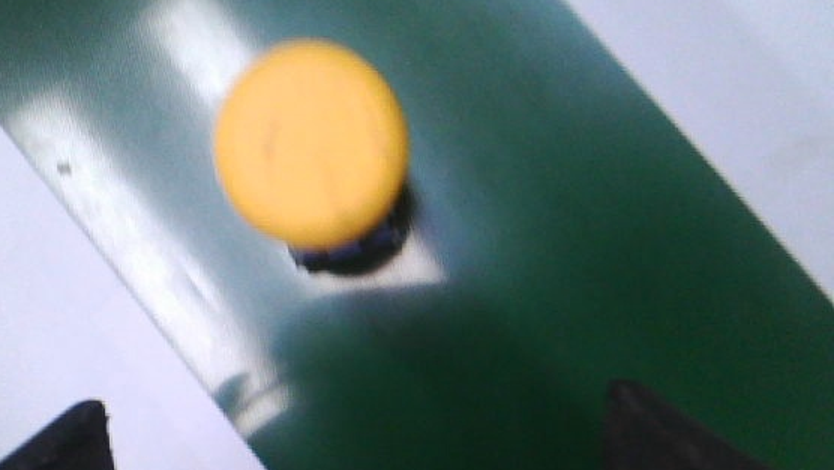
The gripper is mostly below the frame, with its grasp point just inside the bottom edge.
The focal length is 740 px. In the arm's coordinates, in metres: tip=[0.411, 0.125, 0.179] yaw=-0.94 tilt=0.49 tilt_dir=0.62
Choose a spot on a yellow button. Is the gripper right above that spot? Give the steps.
Yellow button: pixel (312, 128)
Spot straight below the gripper: (364, 403)
Offset right in the image ~ -0.009 m
Offset up in the image ~ 0.057 m
Image right, in the arm's axes = (cos(yaw), sin(yaw)) = (cos(-0.94), sin(-0.94)) = (0.590, -0.808)
Image up, in the arm's axes = (-sin(yaw), cos(yaw)) = (0.808, 0.590)
Move = offset right * image right + offset up * image up = -0.009 * (0.590, -0.808) + 0.057 * (0.808, 0.590) = (0.041, 0.041) m
Target = tip + move = (0.411, 0.125) + (0.041, 0.041) = (0.452, 0.166) m
Distance to move = sqrt(0.041**2 + 0.041**2) = 0.058 m
Lined up (within 0.02 m)? 0.058 >= 0.02, so no
